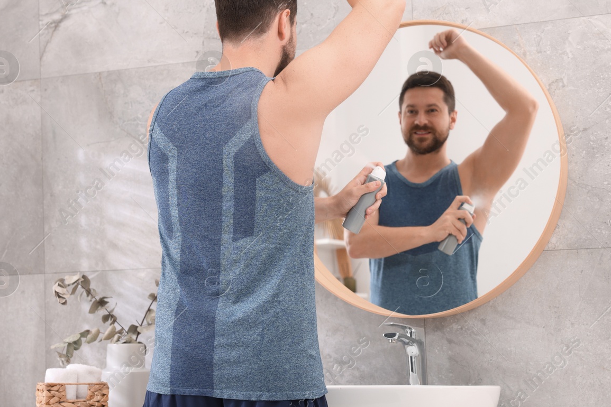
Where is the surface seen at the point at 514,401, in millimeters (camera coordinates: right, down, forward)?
(433, 411, 1587)

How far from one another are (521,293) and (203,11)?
3.31ft

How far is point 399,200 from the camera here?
168 cm

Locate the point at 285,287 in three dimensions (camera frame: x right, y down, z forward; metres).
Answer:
(-0.03, 0.11, 1.03)

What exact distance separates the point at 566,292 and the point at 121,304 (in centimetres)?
105

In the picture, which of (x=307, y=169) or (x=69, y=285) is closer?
(x=307, y=169)

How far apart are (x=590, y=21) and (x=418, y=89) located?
39cm

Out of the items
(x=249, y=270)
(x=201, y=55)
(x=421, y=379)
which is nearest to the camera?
(x=249, y=270)

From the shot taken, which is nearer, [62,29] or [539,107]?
[539,107]

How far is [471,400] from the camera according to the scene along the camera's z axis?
1.37 meters

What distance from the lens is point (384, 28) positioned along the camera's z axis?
42.0 inches

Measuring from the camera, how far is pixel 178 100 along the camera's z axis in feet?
3.56

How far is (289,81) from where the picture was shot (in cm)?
103

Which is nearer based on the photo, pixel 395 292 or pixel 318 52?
pixel 318 52

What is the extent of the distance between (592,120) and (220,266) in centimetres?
94

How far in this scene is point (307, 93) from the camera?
3.35ft

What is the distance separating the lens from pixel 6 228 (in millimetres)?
2007

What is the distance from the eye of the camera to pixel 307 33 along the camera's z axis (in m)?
1.80

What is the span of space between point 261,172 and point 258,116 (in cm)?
8

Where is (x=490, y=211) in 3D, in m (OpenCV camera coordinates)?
(0.39, 0.02, 1.61)

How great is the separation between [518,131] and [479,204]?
0.58 feet

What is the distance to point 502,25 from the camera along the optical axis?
1.65 m

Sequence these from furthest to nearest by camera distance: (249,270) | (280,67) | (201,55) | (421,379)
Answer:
(201,55) > (421,379) > (280,67) > (249,270)
